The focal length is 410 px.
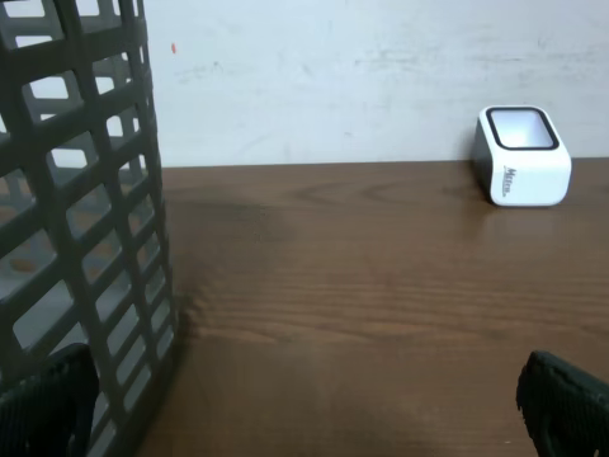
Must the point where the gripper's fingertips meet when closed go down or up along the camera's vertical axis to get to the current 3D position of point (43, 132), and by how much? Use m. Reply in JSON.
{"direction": "up", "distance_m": 0.066}

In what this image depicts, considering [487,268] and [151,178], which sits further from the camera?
[487,268]

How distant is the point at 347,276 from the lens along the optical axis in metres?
0.38

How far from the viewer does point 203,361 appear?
305 millimetres

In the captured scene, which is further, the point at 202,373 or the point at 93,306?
the point at 202,373

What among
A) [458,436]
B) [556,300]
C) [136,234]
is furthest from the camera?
[556,300]

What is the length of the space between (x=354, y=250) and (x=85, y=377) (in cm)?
34.7

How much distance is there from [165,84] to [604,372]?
1.848 feet

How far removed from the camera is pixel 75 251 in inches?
6.57

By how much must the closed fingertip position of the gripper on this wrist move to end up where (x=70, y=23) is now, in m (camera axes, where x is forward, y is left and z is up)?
(0.052, 0.085, 0.106)

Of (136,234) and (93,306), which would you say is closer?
(93,306)

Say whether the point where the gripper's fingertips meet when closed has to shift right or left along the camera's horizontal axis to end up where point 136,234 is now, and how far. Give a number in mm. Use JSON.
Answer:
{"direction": "left", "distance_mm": 88}

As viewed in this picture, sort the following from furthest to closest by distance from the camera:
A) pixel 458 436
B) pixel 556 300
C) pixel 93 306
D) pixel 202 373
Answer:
pixel 556 300
pixel 202 373
pixel 458 436
pixel 93 306

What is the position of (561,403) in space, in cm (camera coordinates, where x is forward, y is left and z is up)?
(7.6, -4.9, -3.3)

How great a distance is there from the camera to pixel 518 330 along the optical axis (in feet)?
1.03

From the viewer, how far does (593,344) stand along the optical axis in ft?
0.98

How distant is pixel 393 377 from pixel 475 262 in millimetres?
163

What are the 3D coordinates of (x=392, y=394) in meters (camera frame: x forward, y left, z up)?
(0.273, -0.059, -0.111)

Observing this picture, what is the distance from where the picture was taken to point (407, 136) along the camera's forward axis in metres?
0.58

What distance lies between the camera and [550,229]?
1.422ft

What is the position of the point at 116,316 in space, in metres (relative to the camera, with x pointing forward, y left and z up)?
(0.203, 0.092, -0.043)

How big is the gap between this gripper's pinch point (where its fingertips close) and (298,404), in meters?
0.19

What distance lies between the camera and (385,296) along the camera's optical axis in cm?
35.6

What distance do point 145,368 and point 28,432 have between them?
0.19 metres

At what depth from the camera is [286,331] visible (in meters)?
0.33

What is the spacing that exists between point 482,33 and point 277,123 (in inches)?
11.33

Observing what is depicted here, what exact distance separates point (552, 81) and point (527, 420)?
1.891ft
